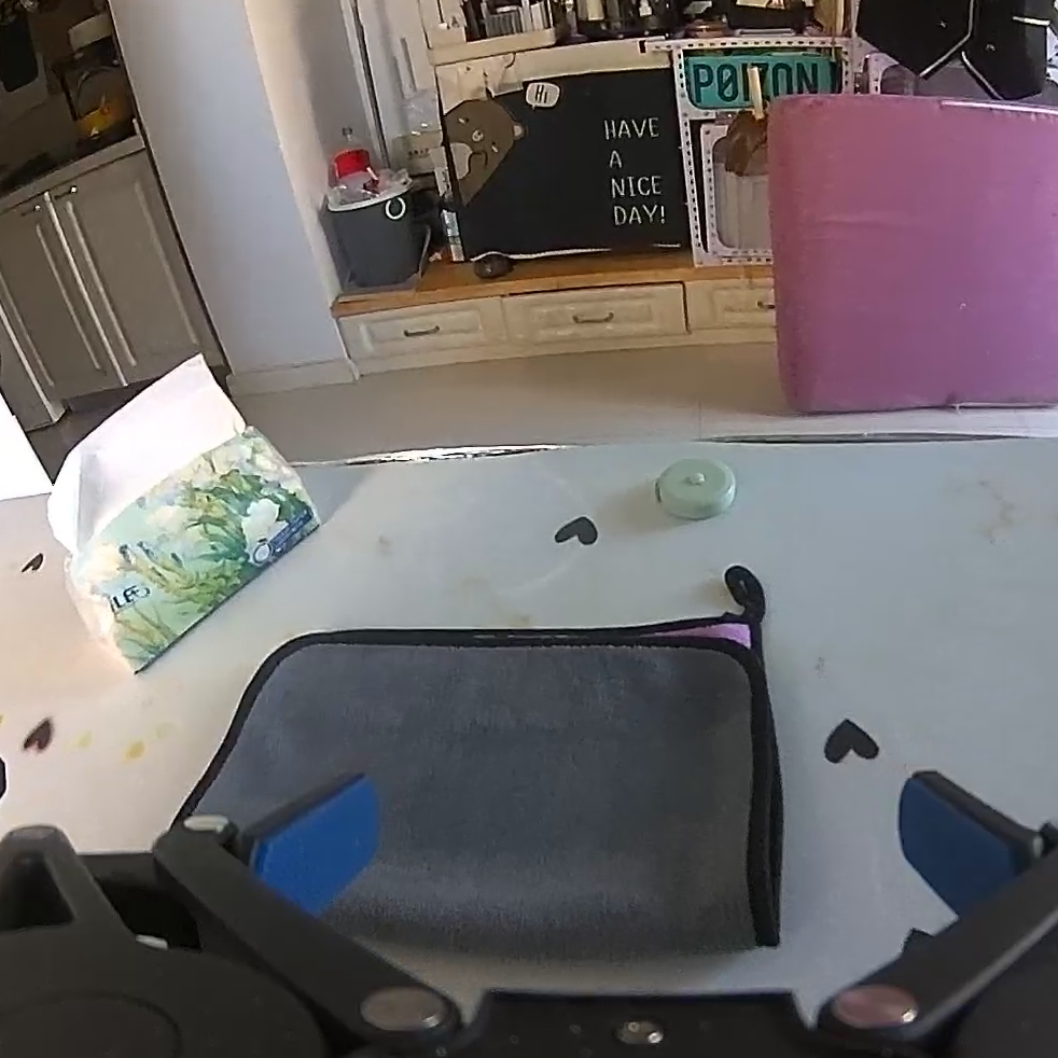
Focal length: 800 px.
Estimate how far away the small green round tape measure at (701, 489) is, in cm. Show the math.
Physical span ≈ 5.2 cm
Endpoints: (655, 489), (735, 489)
Span in the image = 735 - 655 = 80 px
Distance = focal length * physical span / span in the image = 800 * 5.2 / 80 = 52.0 cm
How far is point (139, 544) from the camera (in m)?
0.44
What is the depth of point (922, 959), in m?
0.06
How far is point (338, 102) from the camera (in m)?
1.92
